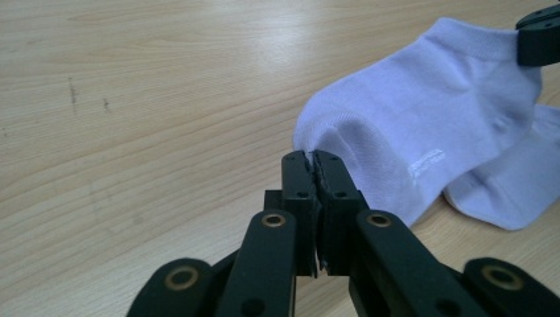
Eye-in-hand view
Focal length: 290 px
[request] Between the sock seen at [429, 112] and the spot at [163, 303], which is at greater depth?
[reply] sock seen at [429, 112]
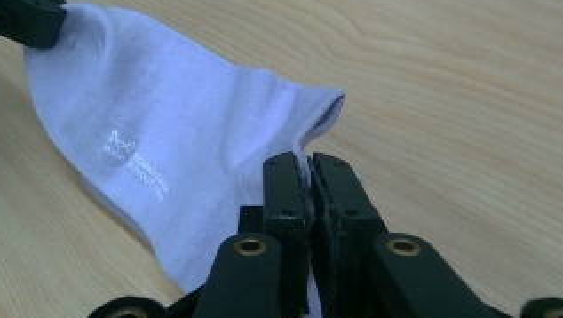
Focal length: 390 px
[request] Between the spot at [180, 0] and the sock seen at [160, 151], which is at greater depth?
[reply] spot at [180, 0]
